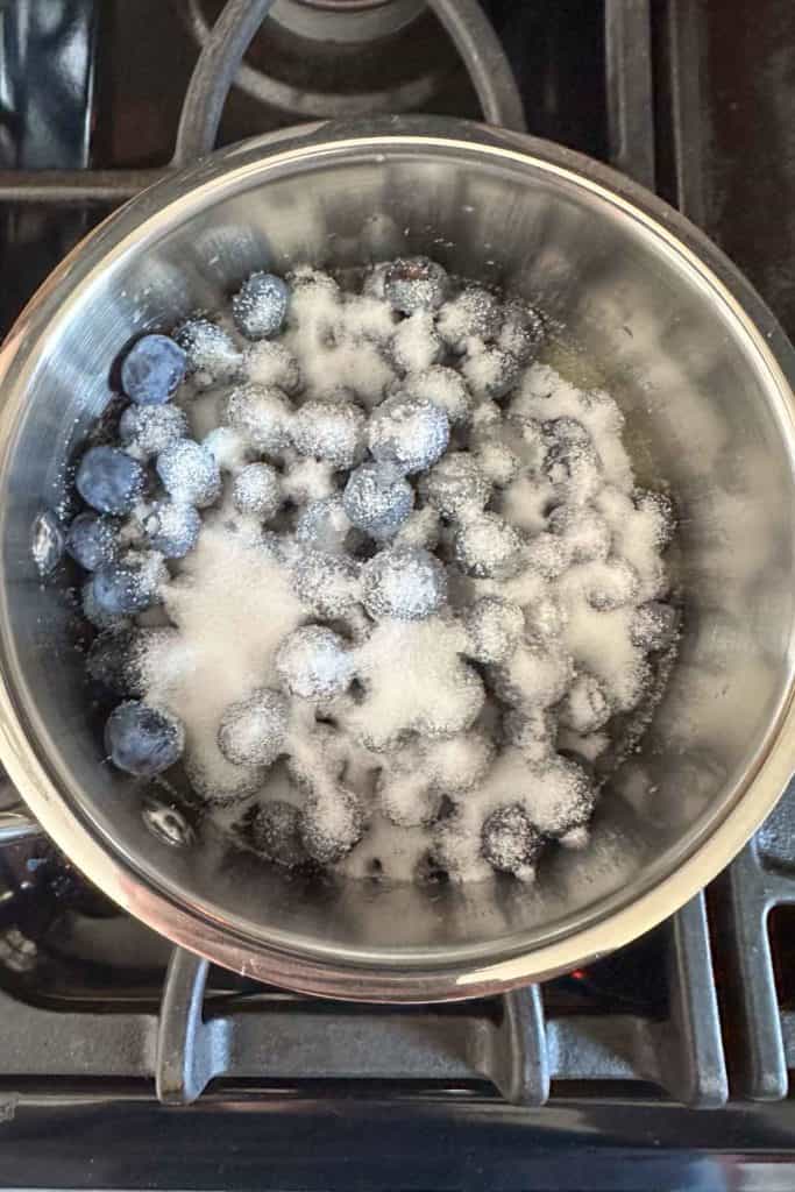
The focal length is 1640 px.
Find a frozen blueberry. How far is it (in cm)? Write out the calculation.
Pixel: (403, 584)
Endpoints: (361, 588), (446, 582)
Span in the image = sqrt((446 - 361)^2 + (588 - 582)^2) = 85 px
True span ≈ 1.7 cm
Distance from the camera = focal length * true span / span in the image = 1640 * 1.7 / 85 = 32.8 cm
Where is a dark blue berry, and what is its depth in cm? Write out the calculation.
Pixel: (143, 739)
Endpoints: (107, 722), (180, 756)
Span in the image = sqrt((180 - 107)^2 + (756 - 722)^2) = 81 px
True span ≈ 1.6 cm
Distance from the camera = focal length * true span / span in the image = 1640 * 1.6 / 81 = 32.4 cm
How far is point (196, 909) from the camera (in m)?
0.30
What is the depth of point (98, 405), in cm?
34.3
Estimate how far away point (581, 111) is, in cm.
36.9
